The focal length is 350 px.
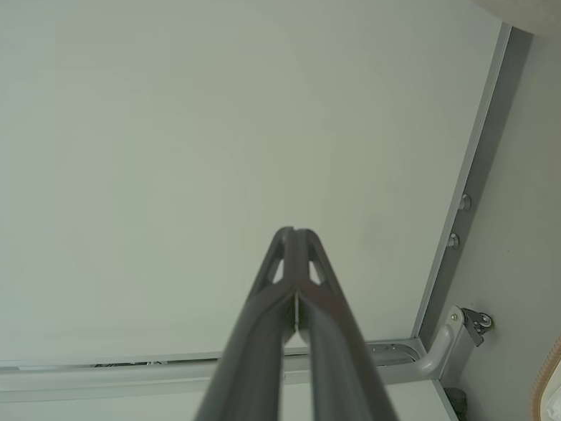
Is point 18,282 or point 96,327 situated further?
point 96,327

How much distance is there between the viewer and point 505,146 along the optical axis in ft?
2.20

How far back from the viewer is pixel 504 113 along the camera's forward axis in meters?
0.67

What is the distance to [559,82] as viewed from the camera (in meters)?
0.54

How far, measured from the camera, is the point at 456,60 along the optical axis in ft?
1.92

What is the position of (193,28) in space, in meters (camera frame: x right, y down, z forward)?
(-0.136, -0.283, 0.540)

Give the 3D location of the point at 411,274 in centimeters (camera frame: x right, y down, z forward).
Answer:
(30.9, 15.1, 82.0)

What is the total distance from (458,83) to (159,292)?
2.402ft

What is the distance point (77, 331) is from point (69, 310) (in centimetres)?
7.1

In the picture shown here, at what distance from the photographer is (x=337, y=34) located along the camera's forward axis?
556mm

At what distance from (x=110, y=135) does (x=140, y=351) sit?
1.828ft

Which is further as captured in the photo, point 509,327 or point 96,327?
point 96,327

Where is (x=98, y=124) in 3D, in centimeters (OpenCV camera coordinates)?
(-31.0, -14.6, 59.3)

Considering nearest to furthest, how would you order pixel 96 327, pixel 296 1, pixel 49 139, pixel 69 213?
pixel 296 1
pixel 49 139
pixel 69 213
pixel 96 327

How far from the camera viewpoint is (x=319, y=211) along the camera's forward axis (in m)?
0.72

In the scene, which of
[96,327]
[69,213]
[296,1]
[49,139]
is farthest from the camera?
[96,327]

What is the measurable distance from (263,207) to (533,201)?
489 millimetres

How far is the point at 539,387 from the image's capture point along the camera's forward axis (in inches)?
16.32

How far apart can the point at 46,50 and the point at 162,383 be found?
69.8cm

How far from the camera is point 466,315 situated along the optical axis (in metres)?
0.71

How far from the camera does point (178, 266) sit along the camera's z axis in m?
0.75

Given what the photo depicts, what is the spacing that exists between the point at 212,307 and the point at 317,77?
55.1 centimetres

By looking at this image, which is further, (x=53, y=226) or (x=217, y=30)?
(x=53, y=226)
